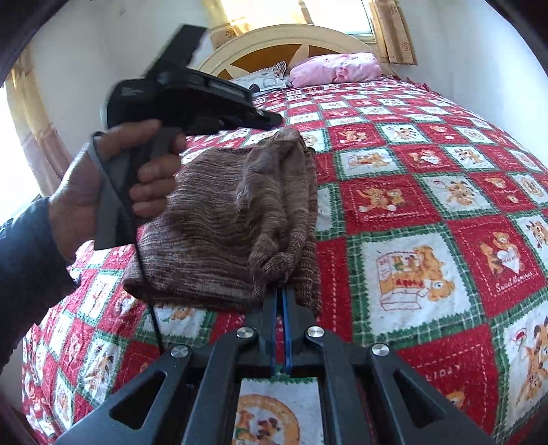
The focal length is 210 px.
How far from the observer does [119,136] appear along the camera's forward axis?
0.104 metres

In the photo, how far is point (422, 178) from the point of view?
0.639 feet

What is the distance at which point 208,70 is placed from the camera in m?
1.251

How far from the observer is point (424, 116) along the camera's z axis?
1.111 feet

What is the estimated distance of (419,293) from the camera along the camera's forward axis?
0.108m

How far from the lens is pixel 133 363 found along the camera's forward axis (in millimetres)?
127

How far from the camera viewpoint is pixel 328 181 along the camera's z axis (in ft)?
0.775

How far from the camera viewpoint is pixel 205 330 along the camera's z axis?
14.0 centimetres

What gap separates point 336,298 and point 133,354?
18.0 centimetres

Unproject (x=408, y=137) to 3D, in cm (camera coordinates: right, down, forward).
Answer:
(22.7, -17.0, 28.0)

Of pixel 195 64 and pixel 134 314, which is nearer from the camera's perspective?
pixel 134 314

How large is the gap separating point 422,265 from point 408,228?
40 mm

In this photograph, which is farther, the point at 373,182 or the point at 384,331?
the point at 373,182

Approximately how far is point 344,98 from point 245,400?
753 millimetres

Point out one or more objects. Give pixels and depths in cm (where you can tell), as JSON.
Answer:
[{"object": "brown knit garment", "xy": [219, 219]}, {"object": "red patchwork quilt", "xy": [428, 212], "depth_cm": 15.5}, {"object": "headboard", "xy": [291, 38]}]

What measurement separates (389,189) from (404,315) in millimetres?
141

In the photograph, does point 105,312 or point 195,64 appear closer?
point 105,312

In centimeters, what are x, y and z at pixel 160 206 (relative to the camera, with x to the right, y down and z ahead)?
(-9.7, -2.5, 15.6)
